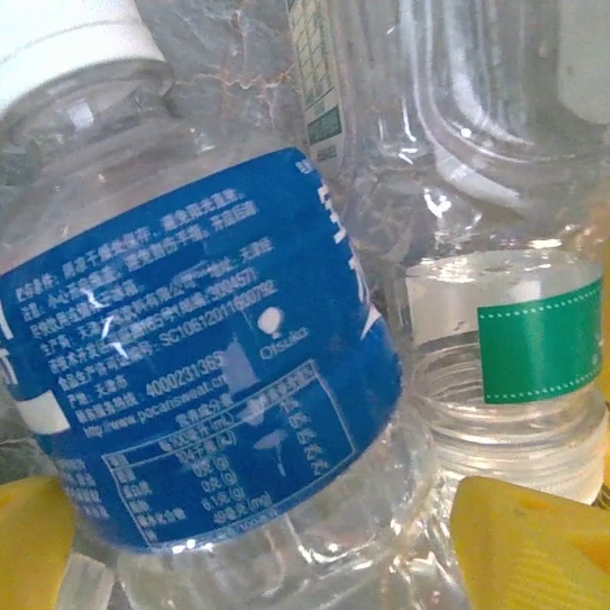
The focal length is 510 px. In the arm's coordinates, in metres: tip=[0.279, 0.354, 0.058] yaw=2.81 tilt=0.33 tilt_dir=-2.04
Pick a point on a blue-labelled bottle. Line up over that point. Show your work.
Blue-labelled bottle: at (160, 408)
Spot straight below the gripper: (257, 426)
Error right in the image ≈ -0.015 m
Error up in the image ≈ 0.025 m
Image right, in the arm's axes = (cos(yaw), sin(yaw)) = (cos(2.81), sin(2.81)) = (-0.946, 0.326)
Image up, in the arm's axes = (-sin(yaw), cos(yaw)) = (-0.326, -0.946)
Move = error right · image right + error up · image up = -0.015 · (-0.946, 0.326) + 0.025 · (-0.326, -0.946) = (0.006, -0.029) m
Target = tip + move = (0.279, 0.354) + (0.006, -0.029) = (0.285, 0.325) m
Length of the move = √(0.006² + (-0.029)²) = 0.030 m
Lined up to begin with (within 0.02 m)? 0.030 ≥ 0.02, so no
